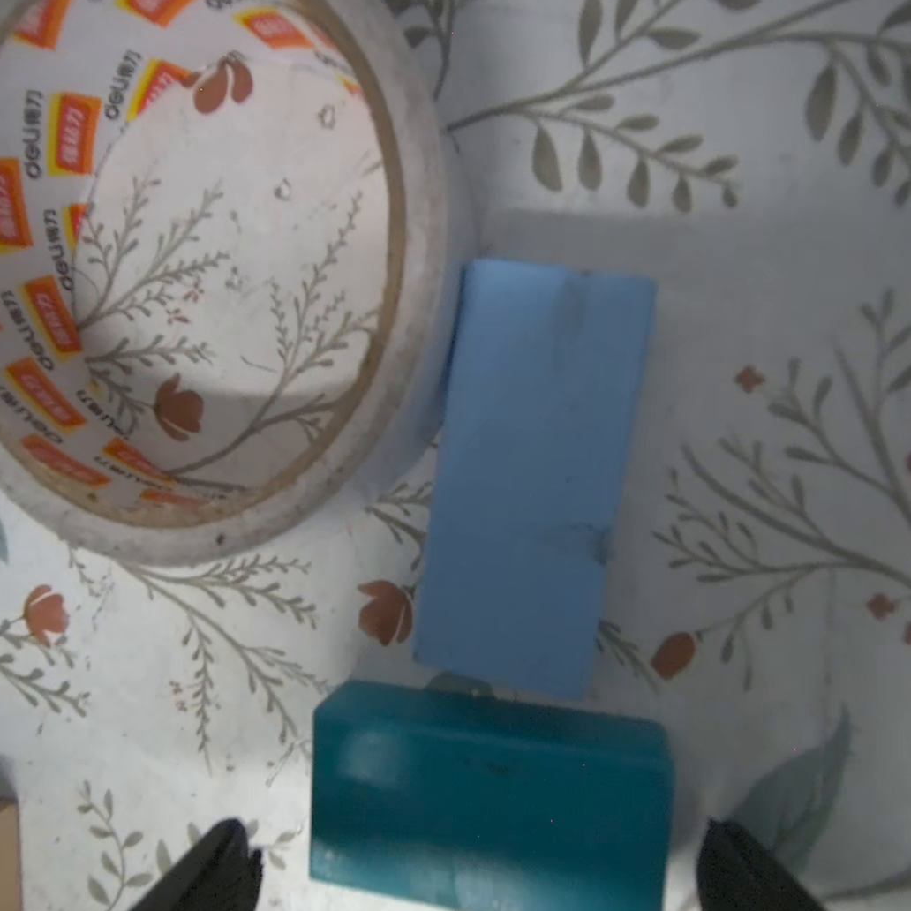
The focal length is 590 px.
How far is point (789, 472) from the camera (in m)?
0.098
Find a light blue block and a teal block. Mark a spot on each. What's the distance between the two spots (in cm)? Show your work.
Light blue block: at (537, 473), depth ≈ 9.0 cm
Teal block: at (487, 812), depth ≈ 9.6 cm
Gap in the image plane ≈ 5.1 cm
Depth gap = 9.6 - 9.0 = 0.6 cm
Distance = sqrt(gap in the image plane^2 + depth gap^2) = sqrt(5.1^2 + 0.6^2) = 5.1 cm
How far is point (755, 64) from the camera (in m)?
0.094
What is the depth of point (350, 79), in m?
0.104
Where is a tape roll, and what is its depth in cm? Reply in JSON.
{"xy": [174, 297], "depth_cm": 11.6}
